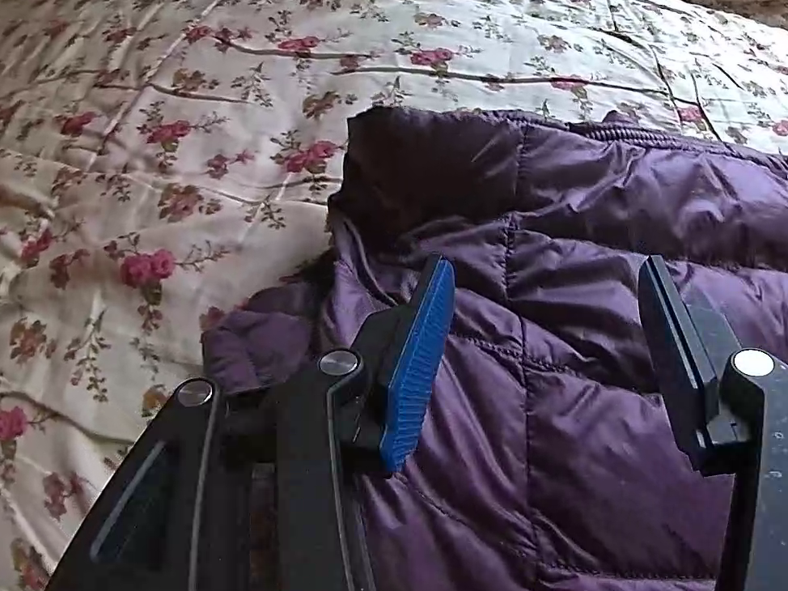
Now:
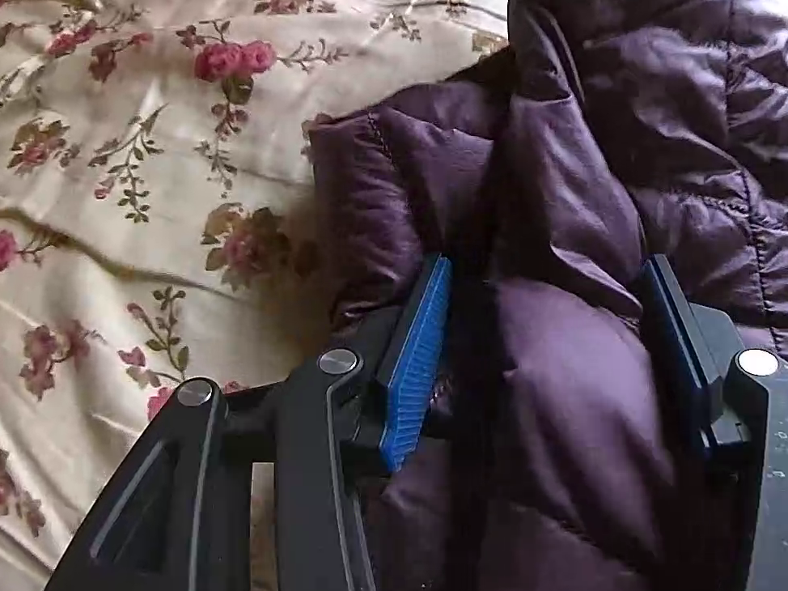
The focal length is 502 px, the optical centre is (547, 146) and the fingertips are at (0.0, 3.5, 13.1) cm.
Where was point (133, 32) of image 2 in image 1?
[76, 245]
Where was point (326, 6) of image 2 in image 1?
[213, 203]
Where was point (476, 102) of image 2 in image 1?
[301, 299]
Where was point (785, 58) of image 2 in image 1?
[575, 208]
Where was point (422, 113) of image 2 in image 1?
[268, 310]
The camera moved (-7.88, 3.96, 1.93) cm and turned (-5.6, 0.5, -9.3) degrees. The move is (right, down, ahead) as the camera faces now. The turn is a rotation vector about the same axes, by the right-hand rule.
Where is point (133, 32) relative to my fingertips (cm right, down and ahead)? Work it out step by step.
Match in image 1: (76, 245)
Lens distortion: too large to triangulate
Estimated depth ≈ 14.5 cm
Right of the camera ≈ -16.7 cm
Down from the camera ≈ -4.5 cm
Offset = (right, down, depth) - fingertips = (-16.7, -4.5, 14.5) - (0.0, 3.5, 13.1) = (-16.7, -8.0, 1.4) cm
Between the fingers? no
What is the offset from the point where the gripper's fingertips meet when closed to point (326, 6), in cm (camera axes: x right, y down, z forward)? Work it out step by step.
Match in image 1: (213, 203)
Lens distortion: too large to triangulate
Estimated depth ≈ 19.3 cm
Right of the camera ≈ -9.5 cm
Down from the camera ≈ -6.0 cm
Offset = (right, down, depth) - fingertips = (-9.5, -6.0, 19.3) - (0.0, 3.5, 13.1) = (-9.5, -9.5, 6.2) cm
Between the fingers? no
